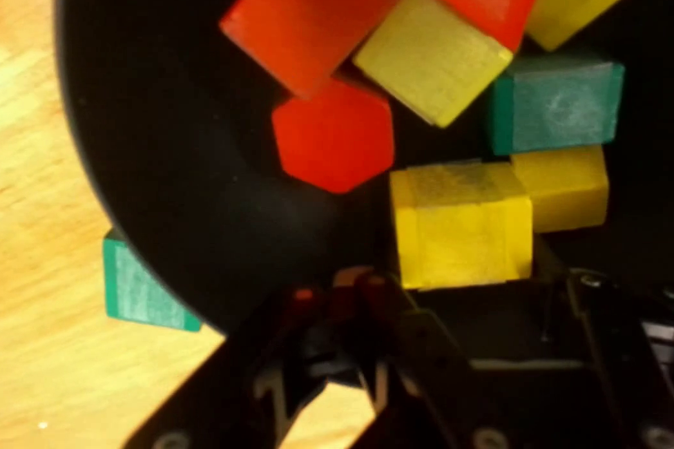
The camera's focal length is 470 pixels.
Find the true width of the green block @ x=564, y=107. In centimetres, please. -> 3.8
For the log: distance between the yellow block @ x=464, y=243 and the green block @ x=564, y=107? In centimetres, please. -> 4.9
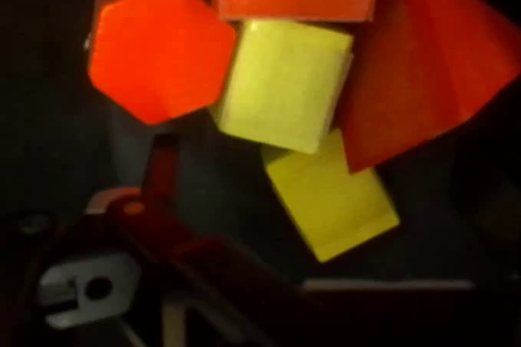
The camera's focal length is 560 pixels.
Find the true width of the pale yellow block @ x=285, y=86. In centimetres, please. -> 3.0
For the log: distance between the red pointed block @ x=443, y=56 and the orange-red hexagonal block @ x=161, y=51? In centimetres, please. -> 6.7
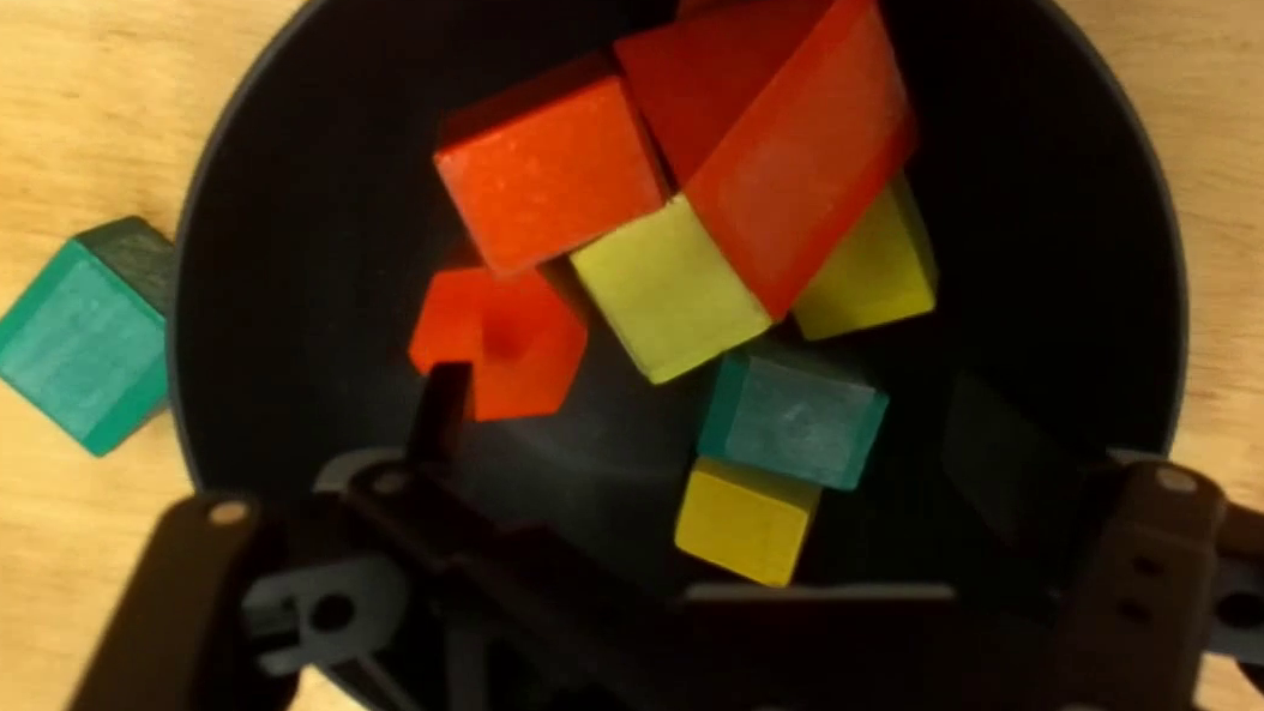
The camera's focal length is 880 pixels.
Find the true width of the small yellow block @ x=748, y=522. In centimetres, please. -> 2.7
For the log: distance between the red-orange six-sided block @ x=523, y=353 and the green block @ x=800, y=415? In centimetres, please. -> 6.0
